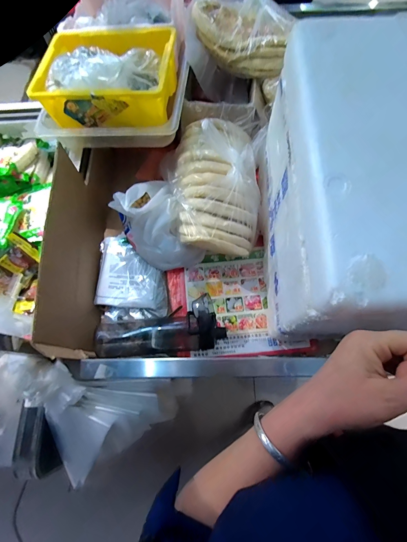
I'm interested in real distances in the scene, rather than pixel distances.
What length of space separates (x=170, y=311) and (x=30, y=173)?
2.203 feet

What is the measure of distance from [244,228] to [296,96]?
0.247m

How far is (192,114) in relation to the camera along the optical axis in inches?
25.97

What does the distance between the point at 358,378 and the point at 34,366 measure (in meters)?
0.445

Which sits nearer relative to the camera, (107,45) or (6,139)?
(107,45)

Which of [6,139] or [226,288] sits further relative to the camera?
[6,139]

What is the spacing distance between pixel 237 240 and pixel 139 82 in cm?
40.2

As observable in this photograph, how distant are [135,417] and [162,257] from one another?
0.324 meters

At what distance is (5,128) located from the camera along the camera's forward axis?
36.29 inches

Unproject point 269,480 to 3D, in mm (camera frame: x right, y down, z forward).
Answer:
(59, 187, 243)

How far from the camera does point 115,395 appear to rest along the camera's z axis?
50.0 centimetres

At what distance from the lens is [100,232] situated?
2.258 ft

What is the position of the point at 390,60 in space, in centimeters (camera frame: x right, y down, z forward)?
(26.2, -29.5, 38.3)

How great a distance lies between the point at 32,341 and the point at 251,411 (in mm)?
1039

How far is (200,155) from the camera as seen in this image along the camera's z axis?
0.560 m

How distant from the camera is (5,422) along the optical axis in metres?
0.506

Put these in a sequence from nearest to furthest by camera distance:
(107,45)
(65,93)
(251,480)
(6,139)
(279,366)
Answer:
1. (251,480)
2. (279,366)
3. (65,93)
4. (107,45)
5. (6,139)

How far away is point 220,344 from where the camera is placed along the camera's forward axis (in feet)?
1.940

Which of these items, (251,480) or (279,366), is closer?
(251,480)

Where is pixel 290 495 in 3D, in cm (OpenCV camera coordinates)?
(7.6, 19.5, 23.7)

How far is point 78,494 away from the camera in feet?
3.526

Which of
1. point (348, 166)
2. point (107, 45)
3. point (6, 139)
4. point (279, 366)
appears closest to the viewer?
point (348, 166)

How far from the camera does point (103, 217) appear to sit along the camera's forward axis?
70.3 centimetres
